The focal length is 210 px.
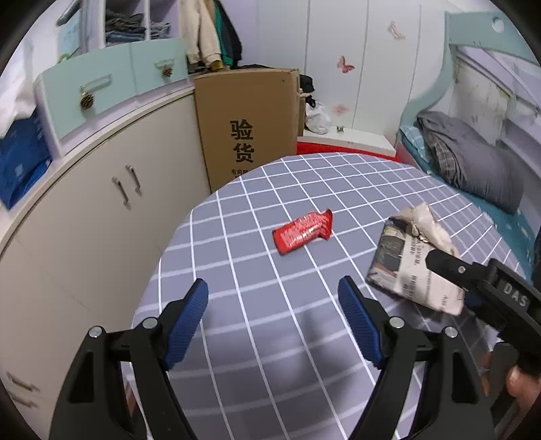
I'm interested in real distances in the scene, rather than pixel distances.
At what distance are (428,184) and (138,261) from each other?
2.935 feet

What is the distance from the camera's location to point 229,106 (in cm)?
78.6

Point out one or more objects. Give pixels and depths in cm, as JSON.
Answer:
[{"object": "round table", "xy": [243, 210], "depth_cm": 25.5}, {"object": "white cabinets", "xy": [101, 210], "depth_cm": 45.8}, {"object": "cardboard box", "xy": [247, 125], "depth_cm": 84.2}, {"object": "red snack wrapper", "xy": [303, 232], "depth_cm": 21.1}]

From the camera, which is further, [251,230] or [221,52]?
[221,52]

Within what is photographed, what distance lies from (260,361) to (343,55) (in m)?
1.607

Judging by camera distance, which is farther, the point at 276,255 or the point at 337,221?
the point at 337,221

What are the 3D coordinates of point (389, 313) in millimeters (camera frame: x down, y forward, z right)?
(79, 157, 108)

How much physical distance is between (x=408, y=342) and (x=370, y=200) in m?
0.245

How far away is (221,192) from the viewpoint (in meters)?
0.281

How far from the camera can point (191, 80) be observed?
840mm

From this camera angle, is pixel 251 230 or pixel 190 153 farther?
pixel 190 153

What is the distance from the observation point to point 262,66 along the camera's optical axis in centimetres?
107.9

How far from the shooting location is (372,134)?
4.350ft

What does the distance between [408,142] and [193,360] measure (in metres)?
1.619

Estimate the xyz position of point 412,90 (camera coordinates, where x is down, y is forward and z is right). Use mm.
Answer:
(-990, 1013, 1027)

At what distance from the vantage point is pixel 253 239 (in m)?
0.222

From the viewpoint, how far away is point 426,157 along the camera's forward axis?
98.2 cm

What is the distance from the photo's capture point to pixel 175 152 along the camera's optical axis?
2.560ft
